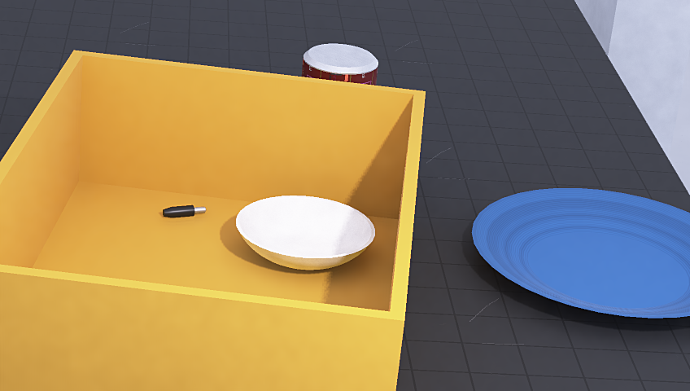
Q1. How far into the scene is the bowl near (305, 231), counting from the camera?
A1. 4.6 feet

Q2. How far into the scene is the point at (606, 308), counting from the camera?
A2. 4.4 feet

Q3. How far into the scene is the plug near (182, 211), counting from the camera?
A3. 4.7 feet

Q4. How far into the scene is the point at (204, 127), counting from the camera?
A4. 4.7 feet

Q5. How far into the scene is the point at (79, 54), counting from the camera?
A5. 4.7 feet

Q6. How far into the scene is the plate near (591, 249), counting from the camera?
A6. 4.7 feet

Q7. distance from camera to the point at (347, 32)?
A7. 6.2 feet

